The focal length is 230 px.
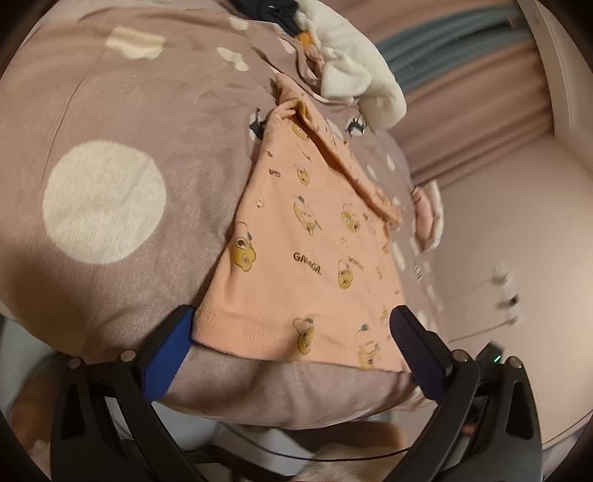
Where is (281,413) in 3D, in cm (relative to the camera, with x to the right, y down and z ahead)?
(-1.0, 11.1, 11.5)

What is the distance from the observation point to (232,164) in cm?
14.3

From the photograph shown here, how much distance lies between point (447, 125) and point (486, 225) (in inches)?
28.46

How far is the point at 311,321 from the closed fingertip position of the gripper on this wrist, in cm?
2.1

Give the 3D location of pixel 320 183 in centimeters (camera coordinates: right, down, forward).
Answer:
(2.6, -6.5, 24.6)

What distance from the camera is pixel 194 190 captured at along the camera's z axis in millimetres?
112

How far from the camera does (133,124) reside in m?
0.089

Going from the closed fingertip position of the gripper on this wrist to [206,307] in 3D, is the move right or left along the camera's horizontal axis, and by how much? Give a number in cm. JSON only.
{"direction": "left", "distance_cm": 3.9}

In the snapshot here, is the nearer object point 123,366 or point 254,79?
point 123,366

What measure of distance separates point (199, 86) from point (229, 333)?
18.9cm

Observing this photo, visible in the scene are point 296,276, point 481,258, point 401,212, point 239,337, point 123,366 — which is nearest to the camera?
point 123,366

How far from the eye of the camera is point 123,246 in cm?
7.2

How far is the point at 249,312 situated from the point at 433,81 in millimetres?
1574

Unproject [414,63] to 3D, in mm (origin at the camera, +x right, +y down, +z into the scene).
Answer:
(692, -1049, 889)

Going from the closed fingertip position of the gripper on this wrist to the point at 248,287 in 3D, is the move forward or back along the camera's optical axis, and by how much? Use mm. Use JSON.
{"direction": "back", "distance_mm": 20}

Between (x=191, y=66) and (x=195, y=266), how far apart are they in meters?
0.188

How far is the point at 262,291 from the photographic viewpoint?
11.8 cm

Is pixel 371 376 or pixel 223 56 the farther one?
pixel 223 56

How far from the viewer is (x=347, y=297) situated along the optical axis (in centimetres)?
18.8

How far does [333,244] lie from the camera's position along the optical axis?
20.6 cm

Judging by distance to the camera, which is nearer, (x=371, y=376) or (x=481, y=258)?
(x=371, y=376)

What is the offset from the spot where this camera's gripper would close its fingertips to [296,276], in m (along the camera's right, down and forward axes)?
(0.000, -0.013, 0.014)

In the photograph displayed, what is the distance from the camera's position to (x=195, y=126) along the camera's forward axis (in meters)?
0.129

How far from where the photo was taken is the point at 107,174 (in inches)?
2.83

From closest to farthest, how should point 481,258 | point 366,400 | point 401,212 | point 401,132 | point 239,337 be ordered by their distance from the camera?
point 239,337 → point 366,400 → point 401,212 → point 481,258 → point 401,132

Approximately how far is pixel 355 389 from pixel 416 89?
4.993 feet

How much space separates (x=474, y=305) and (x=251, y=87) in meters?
1.383
